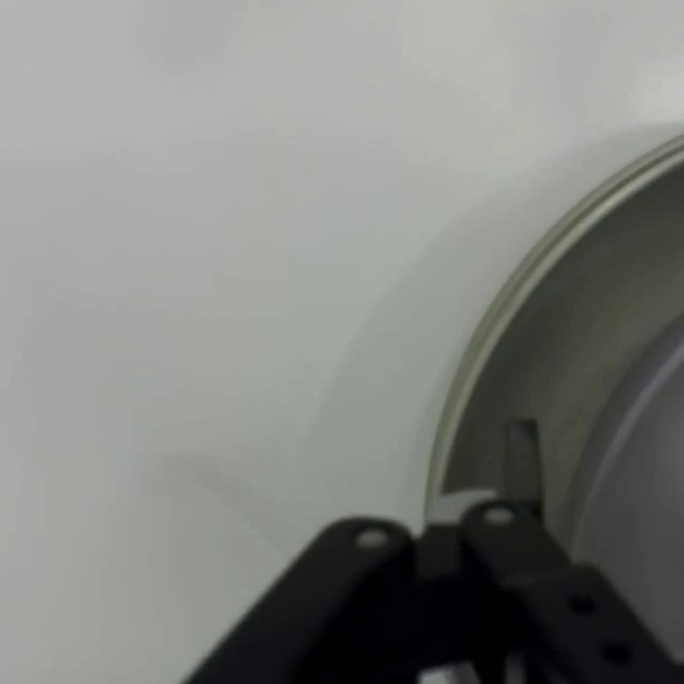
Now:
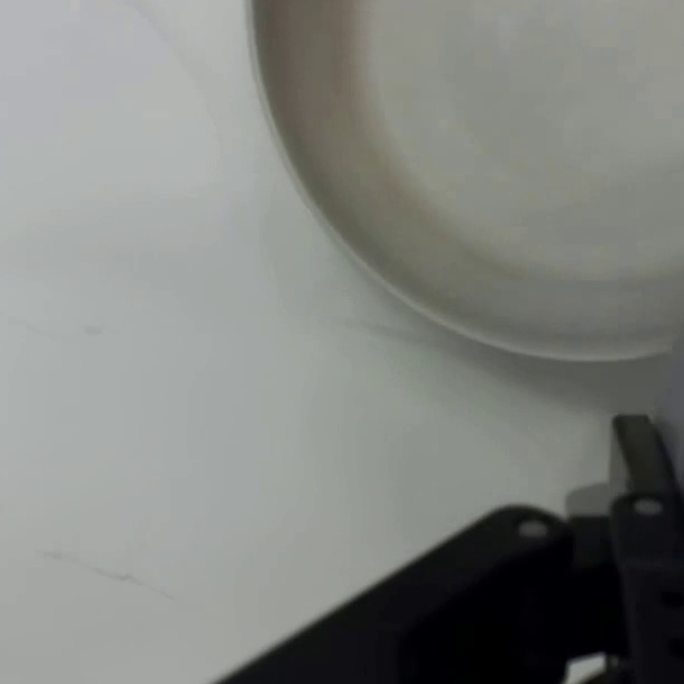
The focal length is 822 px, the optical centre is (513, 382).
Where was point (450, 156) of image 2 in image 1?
hidden
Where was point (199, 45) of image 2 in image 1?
[290, 523]
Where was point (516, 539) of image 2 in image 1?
on the gripper
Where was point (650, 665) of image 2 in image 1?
on the gripper
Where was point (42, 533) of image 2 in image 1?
out of view
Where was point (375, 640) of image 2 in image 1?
on the gripper
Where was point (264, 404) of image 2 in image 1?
out of view
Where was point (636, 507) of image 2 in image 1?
on the gripper
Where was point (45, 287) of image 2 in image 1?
out of view
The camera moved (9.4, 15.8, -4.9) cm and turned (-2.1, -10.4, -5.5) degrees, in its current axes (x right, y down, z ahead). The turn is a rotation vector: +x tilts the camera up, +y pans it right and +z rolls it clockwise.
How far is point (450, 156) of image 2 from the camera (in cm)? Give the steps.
Same point in image 1: hidden, so can't triangulate
Depth by eye: about 30.1 cm
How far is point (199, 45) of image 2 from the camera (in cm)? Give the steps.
Same point in image 1: (290, 523)
Lens distortion: small
Without the rotation = (290, 523) rotated by (2.1, 10.4, 5.5) degrees = (434, 474)
Parallax in y = 474 - 45 = 429 px
Pixels from centre = 474 - 382 = 92 px
Depth = (focal length * move down - pixels from centre * move ahead) / parallax = (822 * 15.8 - 92 * (-4.9)) / 429 = (12987.6 - (-450.8)) / 429 = 13438.4 / 429 = 31.3 cm
